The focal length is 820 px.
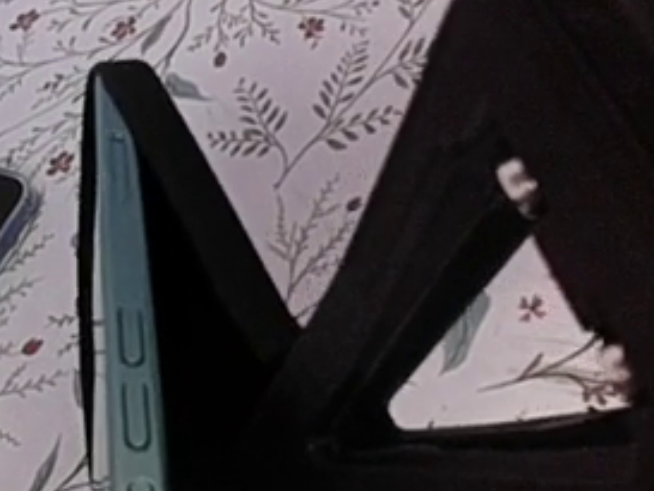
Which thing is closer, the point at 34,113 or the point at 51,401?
the point at 51,401

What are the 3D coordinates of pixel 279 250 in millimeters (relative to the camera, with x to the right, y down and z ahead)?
(-19, 2, 323)

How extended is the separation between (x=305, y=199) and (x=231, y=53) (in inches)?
3.88

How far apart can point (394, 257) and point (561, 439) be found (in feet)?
0.104

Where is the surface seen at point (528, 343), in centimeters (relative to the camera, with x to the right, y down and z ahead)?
(7.1, 3.3, 28.2)

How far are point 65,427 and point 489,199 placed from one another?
0.253 meters

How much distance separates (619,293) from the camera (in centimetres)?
7.5

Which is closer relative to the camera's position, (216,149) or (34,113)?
(216,149)

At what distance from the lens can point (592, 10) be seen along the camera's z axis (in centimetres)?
7.3

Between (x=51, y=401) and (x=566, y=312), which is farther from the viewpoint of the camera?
(x=51, y=401)

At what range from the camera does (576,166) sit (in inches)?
2.97

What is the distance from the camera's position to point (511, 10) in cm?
7.7

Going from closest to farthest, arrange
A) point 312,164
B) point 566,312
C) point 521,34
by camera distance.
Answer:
1. point 521,34
2. point 566,312
3. point 312,164

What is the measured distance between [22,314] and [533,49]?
0.997 feet

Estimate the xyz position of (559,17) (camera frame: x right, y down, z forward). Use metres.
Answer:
(0.023, -0.021, 0.075)

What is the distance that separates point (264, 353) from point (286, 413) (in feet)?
0.033

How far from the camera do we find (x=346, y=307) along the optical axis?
106mm

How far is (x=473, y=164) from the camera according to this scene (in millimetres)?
88

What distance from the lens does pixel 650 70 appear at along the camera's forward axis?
0.071 meters

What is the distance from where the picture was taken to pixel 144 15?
420mm

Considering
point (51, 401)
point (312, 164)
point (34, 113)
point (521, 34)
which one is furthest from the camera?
point (34, 113)

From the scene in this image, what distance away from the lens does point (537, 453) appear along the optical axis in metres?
0.093
